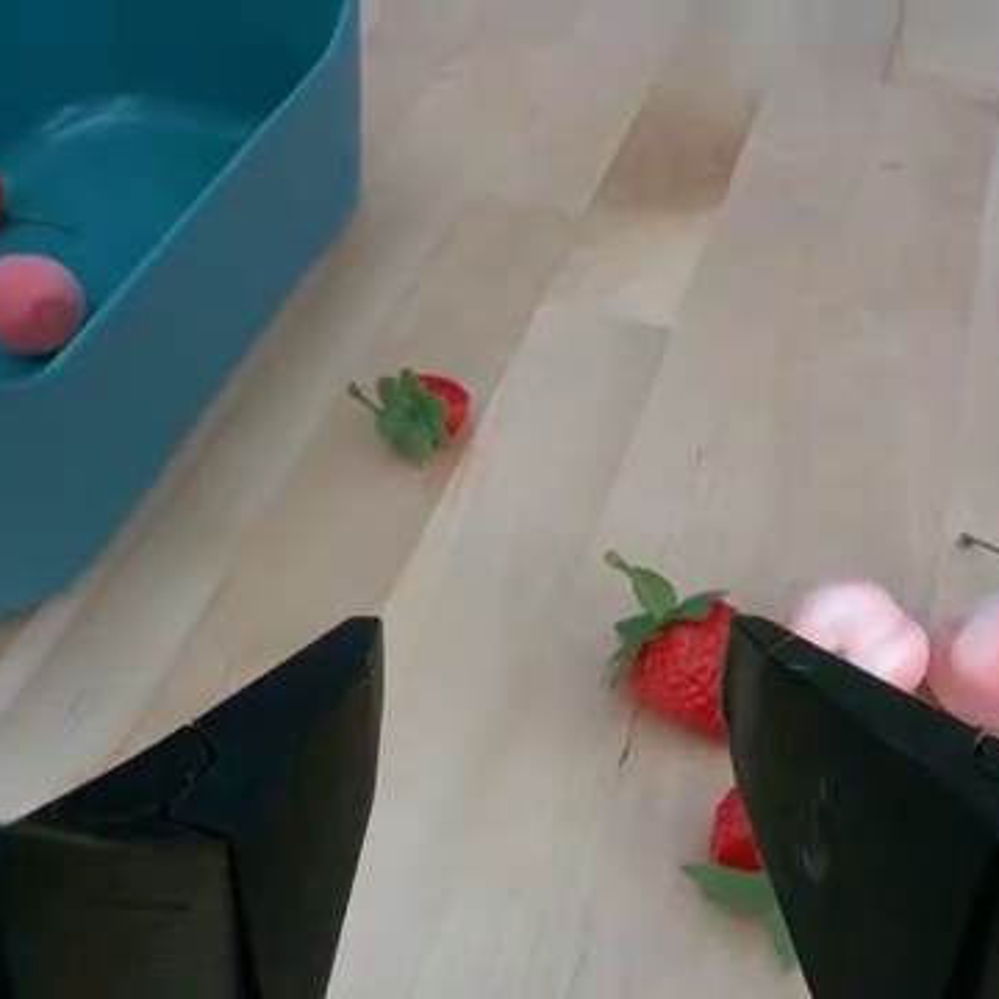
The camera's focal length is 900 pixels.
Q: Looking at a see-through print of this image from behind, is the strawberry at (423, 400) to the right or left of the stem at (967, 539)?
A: right
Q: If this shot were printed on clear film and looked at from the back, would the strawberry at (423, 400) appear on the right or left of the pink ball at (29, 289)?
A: left
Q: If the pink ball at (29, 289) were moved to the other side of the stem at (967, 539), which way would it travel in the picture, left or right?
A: right
